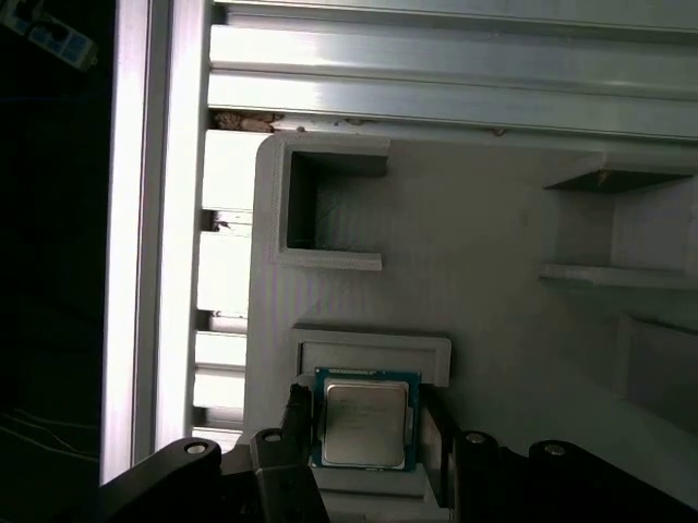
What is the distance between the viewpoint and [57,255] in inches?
40.36

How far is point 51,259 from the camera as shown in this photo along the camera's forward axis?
3.366ft

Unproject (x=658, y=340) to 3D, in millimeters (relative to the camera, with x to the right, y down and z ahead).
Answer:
(106, 24, 146)

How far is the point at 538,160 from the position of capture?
16.0 cm

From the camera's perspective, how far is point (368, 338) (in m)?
0.154

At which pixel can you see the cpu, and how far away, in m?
(365, 423), 0.153 m

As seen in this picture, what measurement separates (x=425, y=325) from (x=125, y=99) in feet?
0.479

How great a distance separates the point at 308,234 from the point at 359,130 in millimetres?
48

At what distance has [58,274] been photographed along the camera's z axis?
3.375 ft

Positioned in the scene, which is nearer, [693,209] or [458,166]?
[693,209]

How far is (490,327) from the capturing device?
16.4 cm

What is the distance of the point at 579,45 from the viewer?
6.44 inches

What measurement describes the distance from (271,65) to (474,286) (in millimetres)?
116

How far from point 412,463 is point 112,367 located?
0.124 m

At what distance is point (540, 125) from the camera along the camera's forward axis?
166 mm

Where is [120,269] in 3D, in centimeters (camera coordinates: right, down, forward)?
(-9.0, 0.0, 17.2)

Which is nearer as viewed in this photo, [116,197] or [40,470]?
[116,197]

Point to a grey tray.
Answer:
(491, 218)
